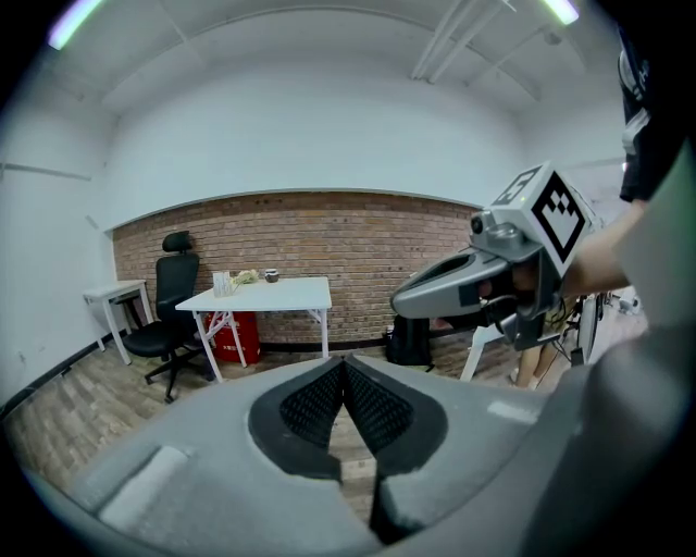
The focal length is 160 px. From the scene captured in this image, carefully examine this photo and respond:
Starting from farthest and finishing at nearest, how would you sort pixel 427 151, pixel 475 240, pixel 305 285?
pixel 427 151
pixel 305 285
pixel 475 240

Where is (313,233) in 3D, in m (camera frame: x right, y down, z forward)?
(-0.268, -0.356, 1.305)

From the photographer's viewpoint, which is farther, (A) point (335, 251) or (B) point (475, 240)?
(A) point (335, 251)

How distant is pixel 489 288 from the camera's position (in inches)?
4.25

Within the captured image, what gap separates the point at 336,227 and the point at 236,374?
149.9cm

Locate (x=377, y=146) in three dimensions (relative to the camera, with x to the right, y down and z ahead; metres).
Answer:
(0.252, -1.052, 1.107)

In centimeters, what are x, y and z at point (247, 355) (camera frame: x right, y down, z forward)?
(-87.2, 69.1, 123.9)

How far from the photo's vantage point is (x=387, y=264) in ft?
4.70

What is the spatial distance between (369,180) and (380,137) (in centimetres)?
40.8

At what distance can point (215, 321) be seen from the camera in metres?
1.03

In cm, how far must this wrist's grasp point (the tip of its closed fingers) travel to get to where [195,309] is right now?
89.5

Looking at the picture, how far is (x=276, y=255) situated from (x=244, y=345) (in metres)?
0.83

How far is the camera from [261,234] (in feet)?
4.10

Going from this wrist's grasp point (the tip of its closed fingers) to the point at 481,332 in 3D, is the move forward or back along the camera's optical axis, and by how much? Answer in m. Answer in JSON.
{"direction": "forward", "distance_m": 0.655}

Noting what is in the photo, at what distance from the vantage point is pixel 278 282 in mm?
1109

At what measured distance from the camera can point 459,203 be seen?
55.80 inches

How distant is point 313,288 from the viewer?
95.5 centimetres

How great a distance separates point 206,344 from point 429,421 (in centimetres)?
118.6

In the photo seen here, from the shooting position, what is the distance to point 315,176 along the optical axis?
1.10m

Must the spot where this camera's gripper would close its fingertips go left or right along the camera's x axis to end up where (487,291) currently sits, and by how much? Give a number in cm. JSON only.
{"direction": "right", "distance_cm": 10.6}

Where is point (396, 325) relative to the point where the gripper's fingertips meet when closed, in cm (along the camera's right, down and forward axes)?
(44.2, 39.0, 130.5)

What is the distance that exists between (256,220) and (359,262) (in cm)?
94.3

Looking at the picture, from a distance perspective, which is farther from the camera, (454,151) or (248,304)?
(454,151)

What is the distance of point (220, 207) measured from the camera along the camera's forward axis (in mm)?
1155

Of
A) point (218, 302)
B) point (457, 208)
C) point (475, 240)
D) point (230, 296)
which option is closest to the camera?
point (475, 240)

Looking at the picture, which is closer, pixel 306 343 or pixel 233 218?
pixel 233 218

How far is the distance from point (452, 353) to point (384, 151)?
1.93 metres
